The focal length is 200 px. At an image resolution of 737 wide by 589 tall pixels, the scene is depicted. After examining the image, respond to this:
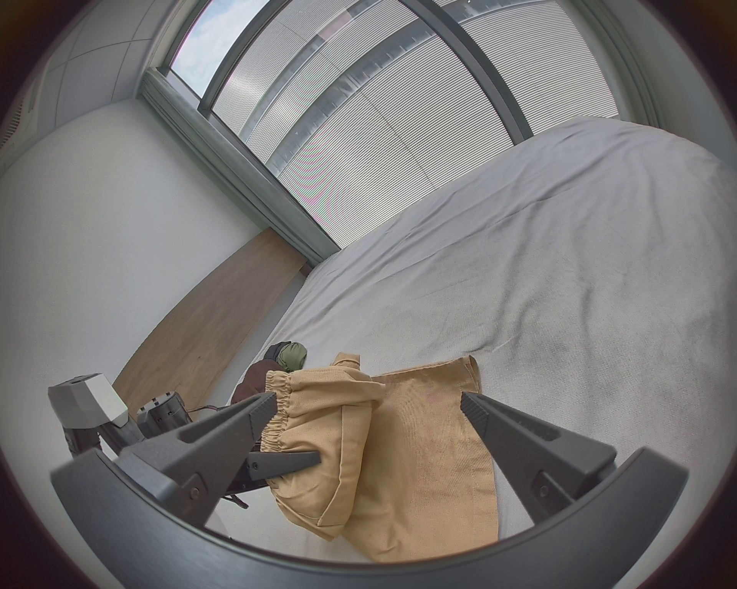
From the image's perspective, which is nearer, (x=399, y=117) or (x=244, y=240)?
(x=399, y=117)

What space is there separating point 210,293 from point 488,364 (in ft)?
3.936

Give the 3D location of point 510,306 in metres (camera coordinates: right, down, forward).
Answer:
(0.206, 0.017, 0.251)

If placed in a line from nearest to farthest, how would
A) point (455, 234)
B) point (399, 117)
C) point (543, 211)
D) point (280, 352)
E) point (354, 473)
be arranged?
1. point (354, 473)
2. point (543, 211)
3. point (455, 234)
4. point (280, 352)
5. point (399, 117)

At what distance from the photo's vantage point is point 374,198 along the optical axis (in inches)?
46.45

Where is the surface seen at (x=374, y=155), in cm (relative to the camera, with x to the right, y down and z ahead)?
(3.7, -81.4, 101.5)

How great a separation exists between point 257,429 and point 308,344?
57.8 centimetres

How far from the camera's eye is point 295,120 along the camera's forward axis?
943 millimetres

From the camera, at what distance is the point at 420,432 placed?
20.9 centimetres

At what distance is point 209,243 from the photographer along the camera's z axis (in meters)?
1.020

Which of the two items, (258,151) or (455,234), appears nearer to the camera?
(455,234)

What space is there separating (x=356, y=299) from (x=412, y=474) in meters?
0.487

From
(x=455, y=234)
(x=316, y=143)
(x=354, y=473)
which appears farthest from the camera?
(x=316, y=143)

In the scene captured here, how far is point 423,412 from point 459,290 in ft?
0.724

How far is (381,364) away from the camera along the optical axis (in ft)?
1.162

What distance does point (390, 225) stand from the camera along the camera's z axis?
0.984 meters

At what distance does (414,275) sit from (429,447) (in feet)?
1.236

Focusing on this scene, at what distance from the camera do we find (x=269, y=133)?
3.329 feet

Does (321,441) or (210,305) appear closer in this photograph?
(321,441)

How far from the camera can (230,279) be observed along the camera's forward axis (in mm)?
1000

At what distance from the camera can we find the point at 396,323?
16.05 inches

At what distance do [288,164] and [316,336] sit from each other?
46.82 inches

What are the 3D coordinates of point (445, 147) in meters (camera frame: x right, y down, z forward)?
(0.428, -0.818, 0.907)
